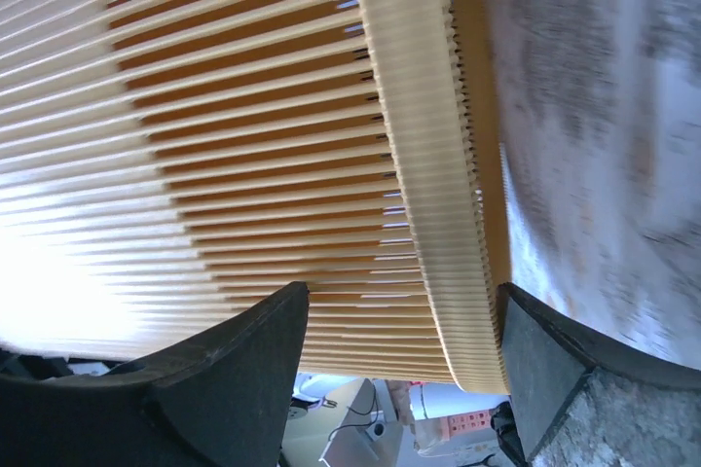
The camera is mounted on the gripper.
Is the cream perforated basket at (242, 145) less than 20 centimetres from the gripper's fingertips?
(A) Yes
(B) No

A

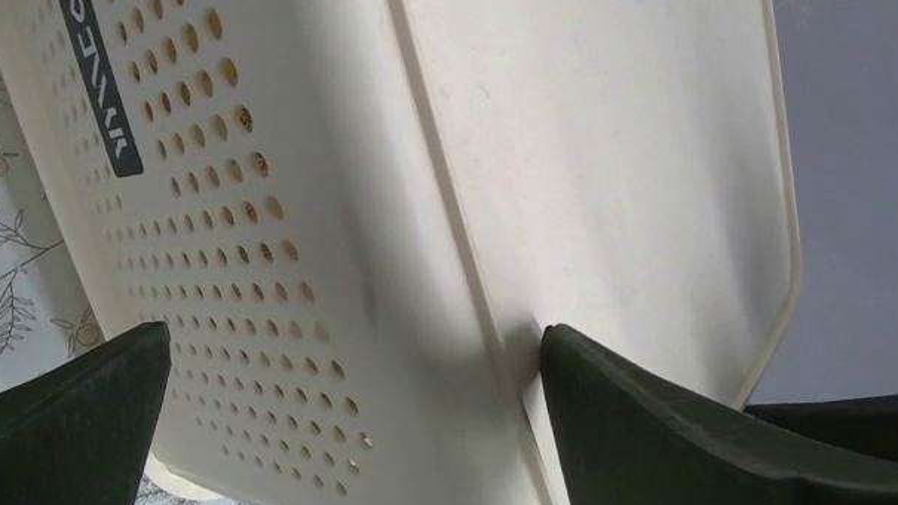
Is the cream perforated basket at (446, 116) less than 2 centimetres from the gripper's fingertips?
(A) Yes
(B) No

B

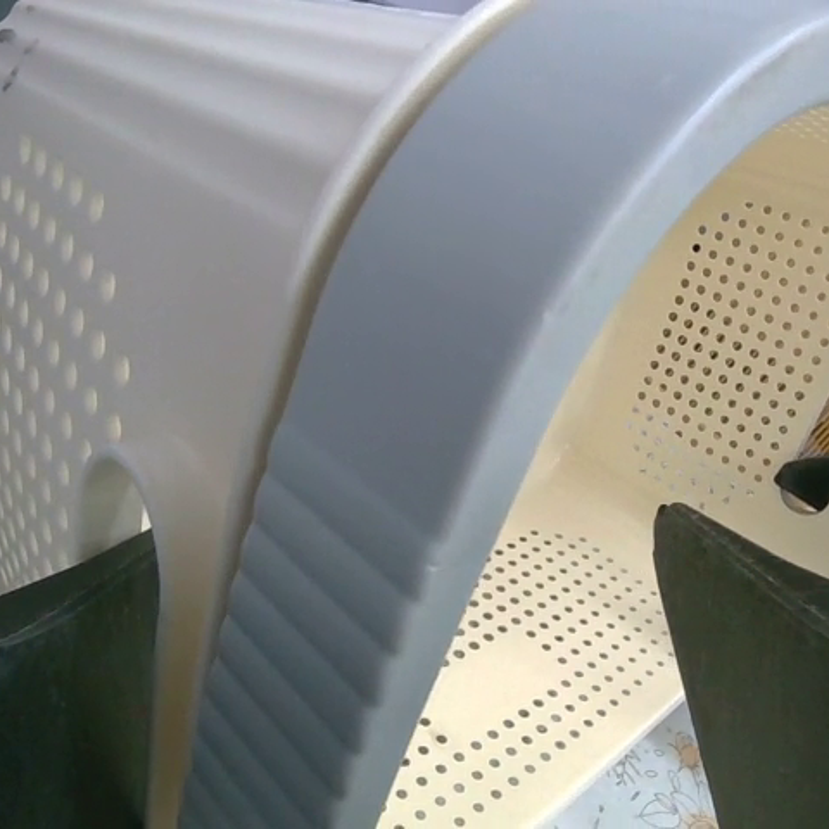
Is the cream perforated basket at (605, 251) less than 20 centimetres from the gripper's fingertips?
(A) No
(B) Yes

B

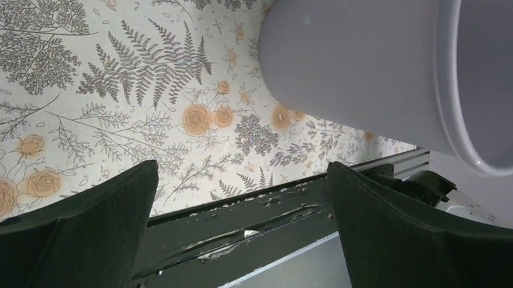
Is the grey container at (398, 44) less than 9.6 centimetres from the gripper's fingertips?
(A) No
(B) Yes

A

